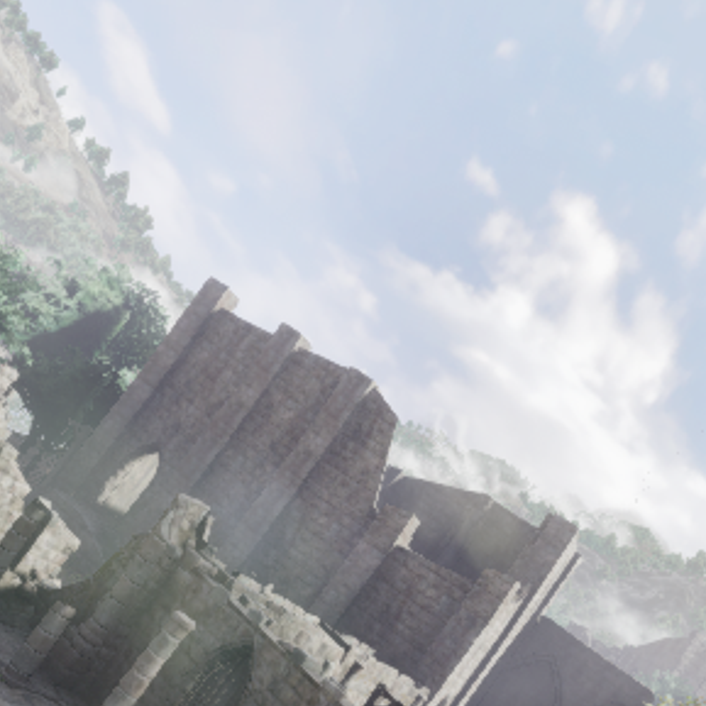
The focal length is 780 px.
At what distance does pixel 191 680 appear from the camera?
18.4m

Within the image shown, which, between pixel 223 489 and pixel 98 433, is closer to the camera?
pixel 223 489

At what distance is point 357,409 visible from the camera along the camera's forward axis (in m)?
34.3

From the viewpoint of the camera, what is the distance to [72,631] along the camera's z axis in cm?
2024

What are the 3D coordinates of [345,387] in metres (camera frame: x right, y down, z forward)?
(-0.28, 1.79, 34.52)

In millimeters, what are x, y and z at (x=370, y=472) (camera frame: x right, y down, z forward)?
(742, 5262, 32745)

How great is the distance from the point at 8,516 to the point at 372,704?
12.5m

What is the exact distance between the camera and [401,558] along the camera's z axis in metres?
30.6

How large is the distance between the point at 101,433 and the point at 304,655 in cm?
2310

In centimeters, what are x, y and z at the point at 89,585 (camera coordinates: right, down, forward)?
(-763, 681, 2205)

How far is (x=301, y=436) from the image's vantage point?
34515 millimetres

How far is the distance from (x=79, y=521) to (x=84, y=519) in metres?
0.23

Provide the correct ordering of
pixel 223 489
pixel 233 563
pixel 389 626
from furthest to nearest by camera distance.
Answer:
pixel 223 489
pixel 233 563
pixel 389 626

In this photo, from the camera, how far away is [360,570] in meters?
30.5

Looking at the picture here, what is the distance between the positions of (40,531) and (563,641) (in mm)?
24638

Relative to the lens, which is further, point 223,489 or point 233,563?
point 223,489

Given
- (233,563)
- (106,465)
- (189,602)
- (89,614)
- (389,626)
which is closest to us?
(189,602)

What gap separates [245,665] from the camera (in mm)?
18159

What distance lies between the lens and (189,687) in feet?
60.1

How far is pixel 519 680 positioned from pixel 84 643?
23.6m

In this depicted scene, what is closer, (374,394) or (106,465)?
(374,394)

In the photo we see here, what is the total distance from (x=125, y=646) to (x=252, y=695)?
4.71 metres

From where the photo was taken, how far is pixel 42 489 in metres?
35.7
